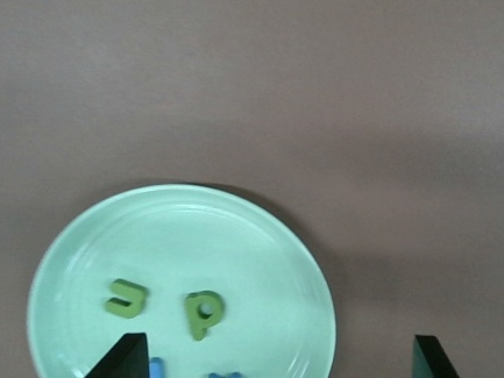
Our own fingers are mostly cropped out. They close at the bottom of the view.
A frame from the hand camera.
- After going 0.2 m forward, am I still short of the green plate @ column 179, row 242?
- no
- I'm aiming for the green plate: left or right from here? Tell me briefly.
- The green plate? left.
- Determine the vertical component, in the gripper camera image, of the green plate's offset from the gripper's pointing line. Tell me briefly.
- Looks like 0.014 m up.
